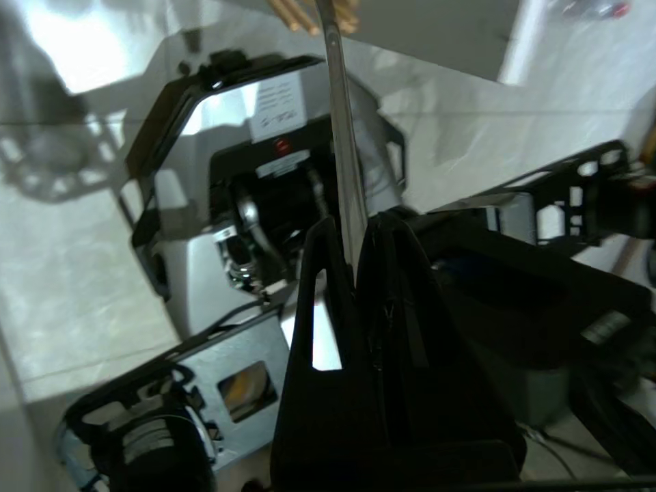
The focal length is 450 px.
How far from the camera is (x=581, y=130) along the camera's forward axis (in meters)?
1.597

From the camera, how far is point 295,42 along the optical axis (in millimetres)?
942

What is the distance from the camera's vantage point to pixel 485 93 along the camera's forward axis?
4.179ft

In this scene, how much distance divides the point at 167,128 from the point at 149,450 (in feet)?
1.684

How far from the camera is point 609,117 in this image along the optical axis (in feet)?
5.362

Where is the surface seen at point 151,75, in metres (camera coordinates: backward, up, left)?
(-0.840, 0.322, 0.335)

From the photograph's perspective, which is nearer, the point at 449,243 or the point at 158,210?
the point at 449,243

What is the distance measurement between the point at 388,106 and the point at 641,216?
707 mm

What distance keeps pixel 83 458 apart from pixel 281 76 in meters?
0.576

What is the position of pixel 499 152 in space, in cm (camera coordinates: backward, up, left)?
(-143.6, 30.2, -55.1)

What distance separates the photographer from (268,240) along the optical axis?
0.873m

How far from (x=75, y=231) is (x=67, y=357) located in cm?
32.4

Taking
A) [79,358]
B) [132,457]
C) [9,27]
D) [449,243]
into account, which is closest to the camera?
[132,457]

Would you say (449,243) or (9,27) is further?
(9,27)

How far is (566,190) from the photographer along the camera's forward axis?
1.937 feet

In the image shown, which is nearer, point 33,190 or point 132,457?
point 132,457

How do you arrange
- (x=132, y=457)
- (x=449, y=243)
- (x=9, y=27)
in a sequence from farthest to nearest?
1. (x=9, y=27)
2. (x=449, y=243)
3. (x=132, y=457)

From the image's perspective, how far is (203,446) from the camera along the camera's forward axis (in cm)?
40.5

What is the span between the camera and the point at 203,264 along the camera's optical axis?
809 mm

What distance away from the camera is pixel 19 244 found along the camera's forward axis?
85.8 centimetres

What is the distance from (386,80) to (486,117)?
0.401 metres

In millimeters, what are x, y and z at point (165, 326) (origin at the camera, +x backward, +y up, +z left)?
(-1115, -204, 412)

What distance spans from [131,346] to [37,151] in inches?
20.25
